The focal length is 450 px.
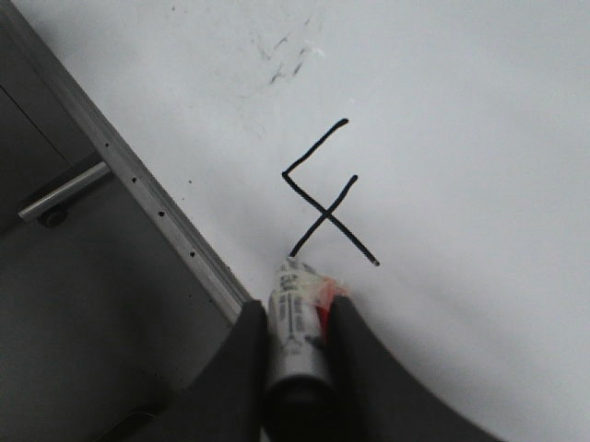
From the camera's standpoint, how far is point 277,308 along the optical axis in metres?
0.124

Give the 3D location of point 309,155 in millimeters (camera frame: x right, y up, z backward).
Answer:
(5, 25, -201)

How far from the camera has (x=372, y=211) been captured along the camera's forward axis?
0.186 meters

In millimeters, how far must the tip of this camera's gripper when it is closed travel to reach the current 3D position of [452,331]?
81

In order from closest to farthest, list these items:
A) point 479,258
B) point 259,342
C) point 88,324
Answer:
point 259,342, point 479,258, point 88,324

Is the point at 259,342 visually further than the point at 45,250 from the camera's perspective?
No

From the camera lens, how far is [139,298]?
1157mm

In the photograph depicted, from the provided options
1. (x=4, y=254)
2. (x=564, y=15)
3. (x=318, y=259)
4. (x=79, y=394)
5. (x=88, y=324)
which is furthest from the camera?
(x=4, y=254)

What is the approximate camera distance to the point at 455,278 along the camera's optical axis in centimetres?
16.9

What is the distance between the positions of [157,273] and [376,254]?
108.9 cm

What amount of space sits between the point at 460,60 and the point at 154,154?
0.174 metres

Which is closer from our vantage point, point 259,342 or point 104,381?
point 259,342

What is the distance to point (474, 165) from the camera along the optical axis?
162 millimetres

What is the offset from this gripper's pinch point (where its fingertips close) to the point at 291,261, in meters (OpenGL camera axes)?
(-0.004, 0.009, -0.090)

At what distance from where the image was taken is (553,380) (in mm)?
154

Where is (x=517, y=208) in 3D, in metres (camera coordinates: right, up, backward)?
(0.075, 0.001, -0.156)

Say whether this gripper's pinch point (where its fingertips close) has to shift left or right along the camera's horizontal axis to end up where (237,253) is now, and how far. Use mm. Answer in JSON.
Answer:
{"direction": "left", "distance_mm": 32}

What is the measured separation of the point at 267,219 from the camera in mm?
218

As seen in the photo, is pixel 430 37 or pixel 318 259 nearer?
pixel 430 37

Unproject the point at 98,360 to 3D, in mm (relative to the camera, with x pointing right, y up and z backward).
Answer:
(-482, -358, -1094)

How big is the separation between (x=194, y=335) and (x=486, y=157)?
105.2cm

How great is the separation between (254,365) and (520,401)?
123 millimetres

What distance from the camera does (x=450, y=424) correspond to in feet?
0.210

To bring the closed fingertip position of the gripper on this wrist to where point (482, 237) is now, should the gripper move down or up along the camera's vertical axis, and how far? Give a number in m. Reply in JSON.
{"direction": "up", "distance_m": 0.023}

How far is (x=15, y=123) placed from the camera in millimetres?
981

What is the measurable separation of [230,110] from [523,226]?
14.2 centimetres
